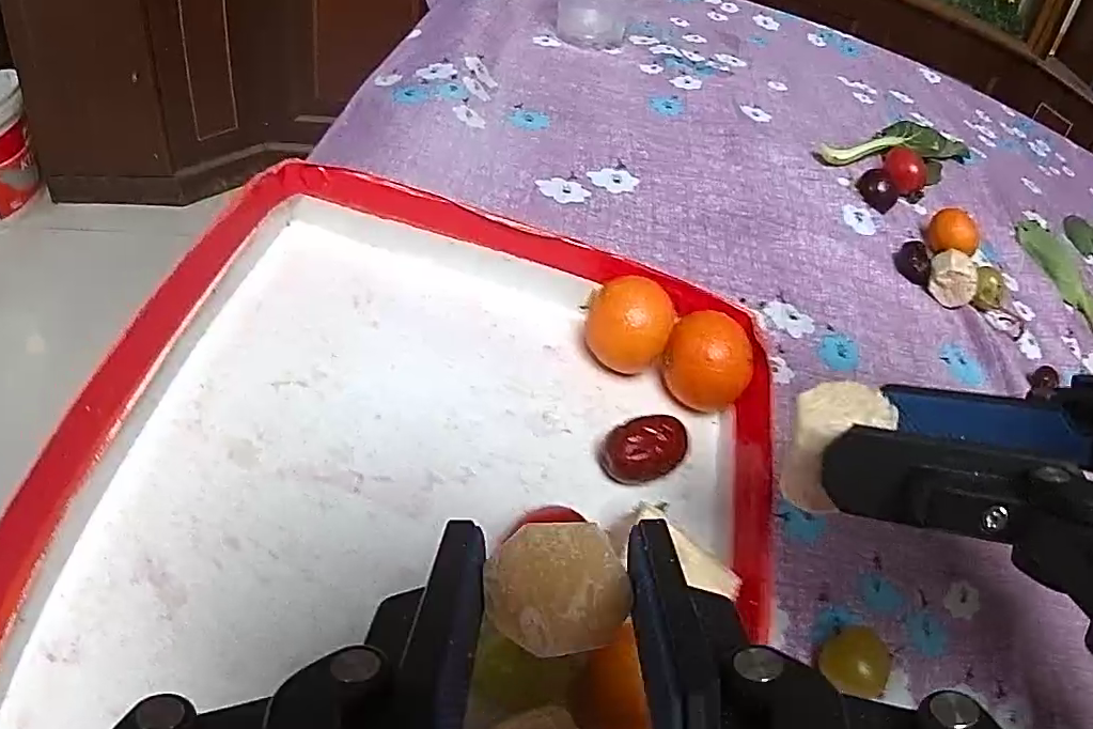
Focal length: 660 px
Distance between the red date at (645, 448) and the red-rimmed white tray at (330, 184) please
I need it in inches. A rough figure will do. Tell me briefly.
Straight-line distance, the red date at (645, 448) to the red-rimmed white tray at (330, 184): 6 inches.
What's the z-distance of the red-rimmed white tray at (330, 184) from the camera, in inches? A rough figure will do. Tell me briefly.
The red-rimmed white tray at (330, 184) sits 10 inches from the camera.
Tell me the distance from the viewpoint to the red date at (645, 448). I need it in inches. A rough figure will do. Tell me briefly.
Seen from the camera, the red date at (645, 448) lies at a depth of 8 inches.
